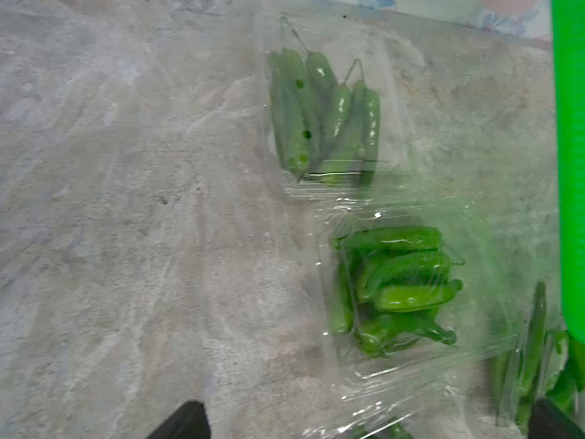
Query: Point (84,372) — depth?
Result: It's about 26.3 cm away.
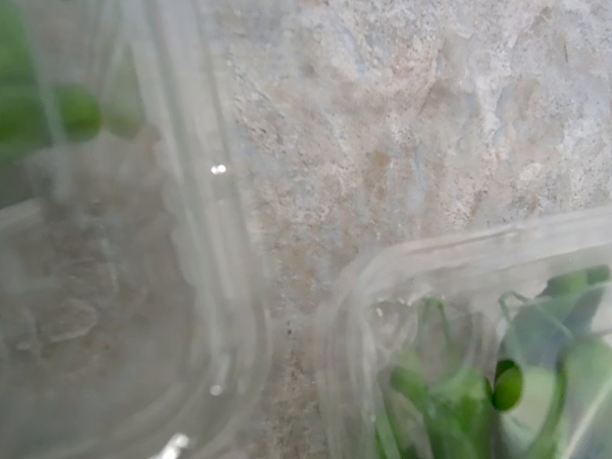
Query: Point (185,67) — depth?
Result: It's about 11.3 cm away.
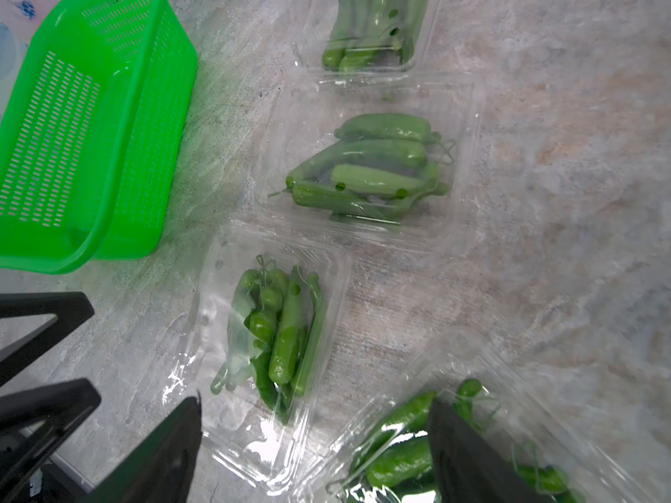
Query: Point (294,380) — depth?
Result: It's about 24.5 cm away.
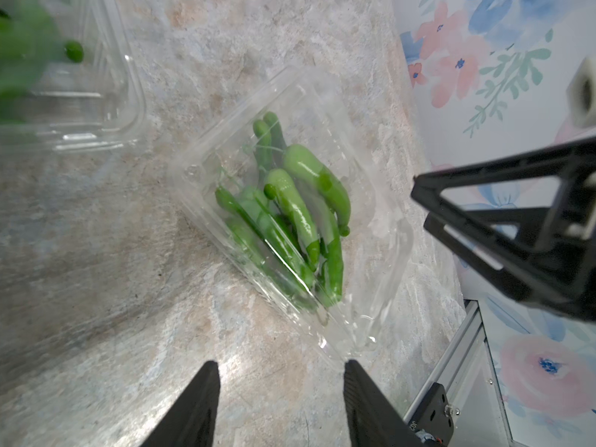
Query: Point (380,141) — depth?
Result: It's about 34.6 cm away.
